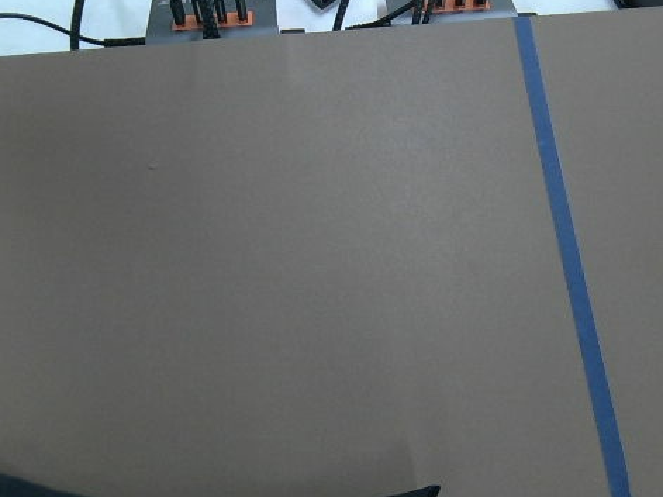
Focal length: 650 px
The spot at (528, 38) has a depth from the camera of 0.385 m.
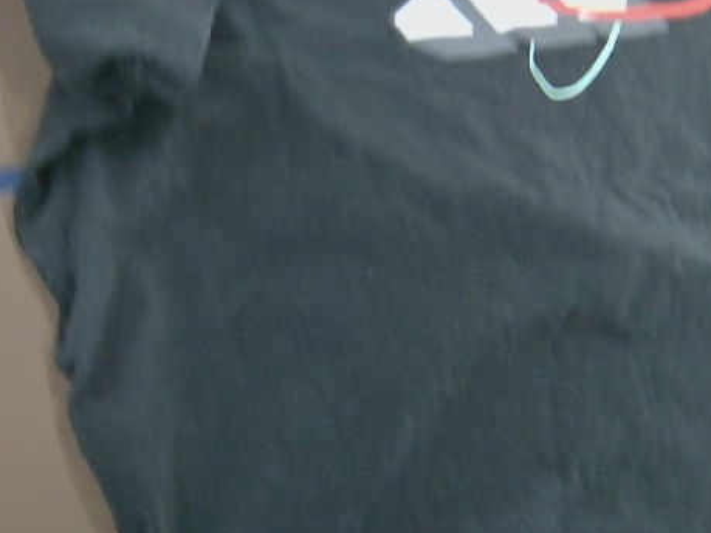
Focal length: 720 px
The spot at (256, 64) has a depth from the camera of 0.302 m.
